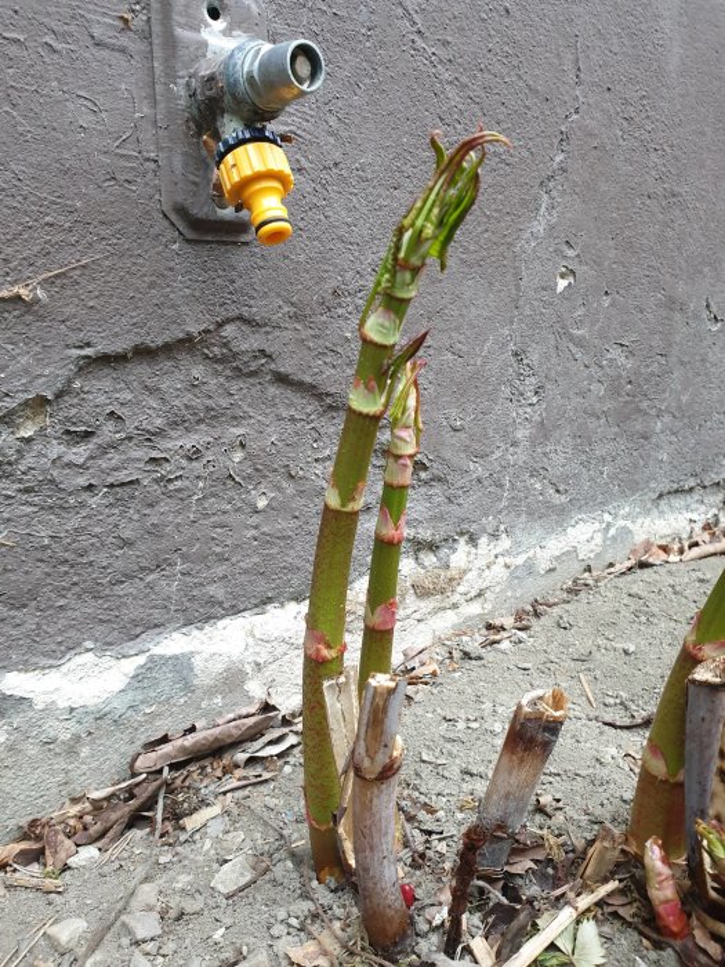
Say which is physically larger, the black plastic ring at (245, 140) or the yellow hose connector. the yellow hose connector
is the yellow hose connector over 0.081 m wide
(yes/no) no
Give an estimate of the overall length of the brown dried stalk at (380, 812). 0.120 m
